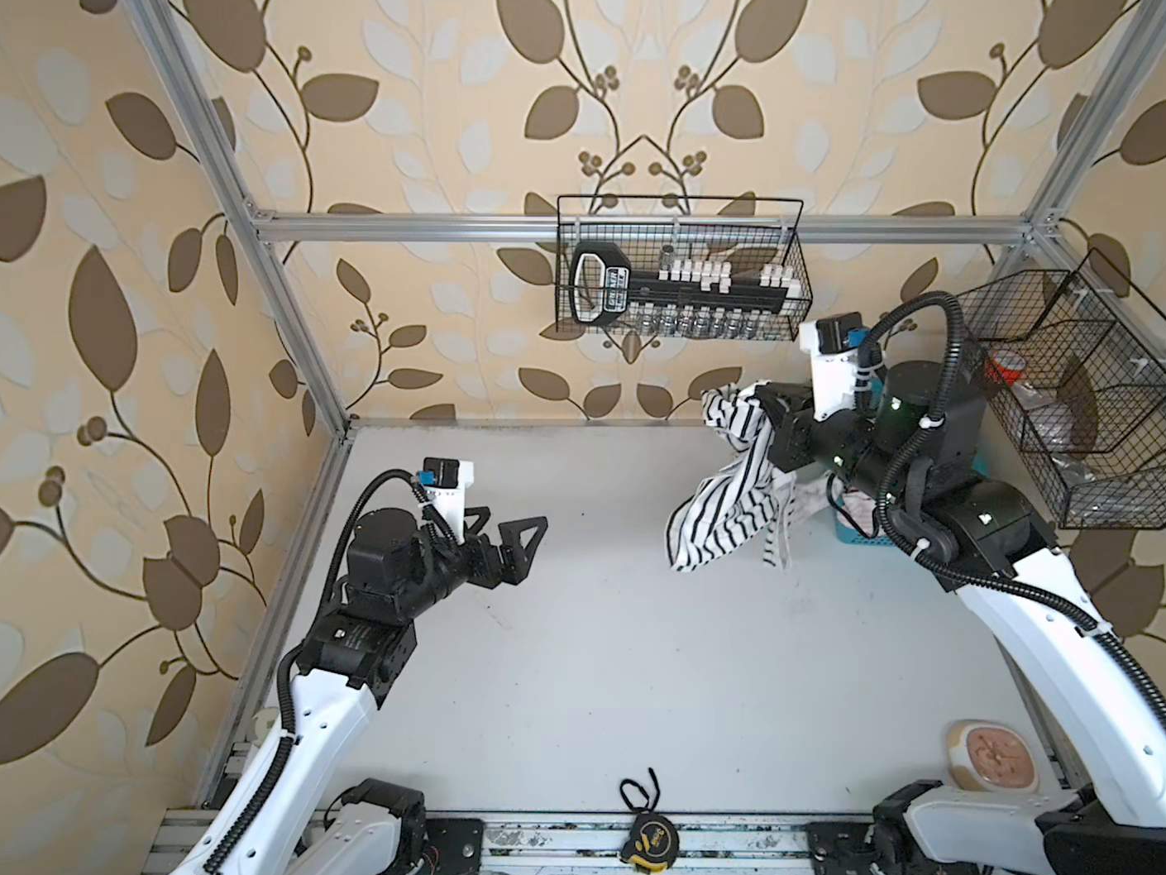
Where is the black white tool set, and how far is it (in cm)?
(680, 296), 85.0 cm
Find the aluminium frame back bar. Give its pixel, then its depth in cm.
(253, 229), 92.7 cm
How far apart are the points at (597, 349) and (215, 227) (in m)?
0.620
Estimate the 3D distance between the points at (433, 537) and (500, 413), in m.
0.606
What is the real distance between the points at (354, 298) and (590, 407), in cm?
47.9
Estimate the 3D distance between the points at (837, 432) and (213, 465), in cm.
83.6
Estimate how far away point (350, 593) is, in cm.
56.3
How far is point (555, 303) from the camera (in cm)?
84.7
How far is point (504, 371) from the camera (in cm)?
117.8
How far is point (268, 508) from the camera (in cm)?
101.3
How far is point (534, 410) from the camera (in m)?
1.249
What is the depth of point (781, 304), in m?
0.867
